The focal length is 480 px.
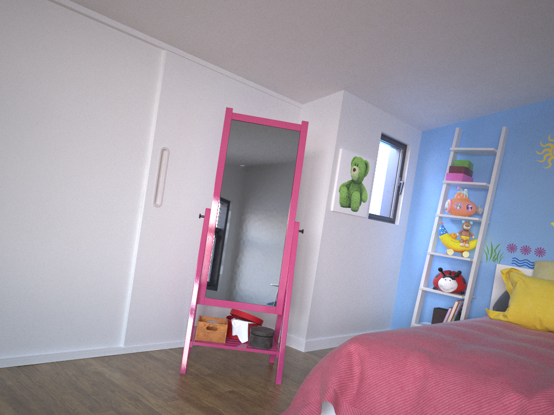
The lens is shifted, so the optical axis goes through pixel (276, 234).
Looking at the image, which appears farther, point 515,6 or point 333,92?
point 333,92

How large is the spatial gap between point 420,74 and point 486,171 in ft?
3.79

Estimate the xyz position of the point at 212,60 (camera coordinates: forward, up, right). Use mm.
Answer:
(2856, 1036, -385)

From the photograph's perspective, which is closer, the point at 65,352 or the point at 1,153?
the point at 1,153

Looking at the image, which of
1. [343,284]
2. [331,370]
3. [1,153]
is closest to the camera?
[331,370]

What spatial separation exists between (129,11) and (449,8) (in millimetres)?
1582

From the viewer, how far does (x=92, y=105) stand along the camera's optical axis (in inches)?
95.9

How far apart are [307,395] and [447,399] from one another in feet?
1.91

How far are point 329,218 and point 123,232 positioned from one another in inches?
55.8

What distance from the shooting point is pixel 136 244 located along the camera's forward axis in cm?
272

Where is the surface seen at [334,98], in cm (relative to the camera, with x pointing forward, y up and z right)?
(336, 95, 40)

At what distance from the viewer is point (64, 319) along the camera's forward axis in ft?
8.11

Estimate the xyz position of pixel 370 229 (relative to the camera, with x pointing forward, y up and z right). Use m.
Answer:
(3.79, 0.03, 0.74)

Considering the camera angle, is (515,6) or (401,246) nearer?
(515,6)

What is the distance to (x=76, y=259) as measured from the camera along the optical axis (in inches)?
97.5

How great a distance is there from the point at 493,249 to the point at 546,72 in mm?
1322

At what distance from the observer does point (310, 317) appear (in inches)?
133

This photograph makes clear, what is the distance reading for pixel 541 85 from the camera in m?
3.30

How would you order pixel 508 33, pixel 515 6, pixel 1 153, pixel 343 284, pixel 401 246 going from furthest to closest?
pixel 401 246 → pixel 343 284 → pixel 508 33 → pixel 515 6 → pixel 1 153

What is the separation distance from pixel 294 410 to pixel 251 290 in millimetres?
830

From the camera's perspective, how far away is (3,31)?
6.90ft

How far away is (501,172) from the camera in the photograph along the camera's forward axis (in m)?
3.73

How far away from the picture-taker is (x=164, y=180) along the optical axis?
2772 millimetres
